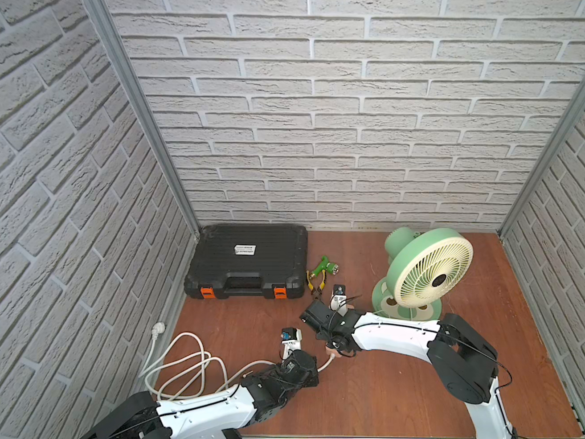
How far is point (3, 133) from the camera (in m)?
0.523
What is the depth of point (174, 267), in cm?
111.8
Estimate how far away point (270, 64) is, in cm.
81.9
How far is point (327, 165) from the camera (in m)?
1.051
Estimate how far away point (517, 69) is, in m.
0.830
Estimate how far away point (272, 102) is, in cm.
89.9
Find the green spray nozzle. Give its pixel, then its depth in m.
(325, 264), 1.094 m
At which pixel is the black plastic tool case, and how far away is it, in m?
(232, 260), 1.062 m
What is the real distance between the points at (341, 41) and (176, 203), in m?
0.739
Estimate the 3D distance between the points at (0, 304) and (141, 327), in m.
0.418
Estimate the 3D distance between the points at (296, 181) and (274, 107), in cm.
25.7
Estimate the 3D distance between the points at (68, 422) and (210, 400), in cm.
38.4
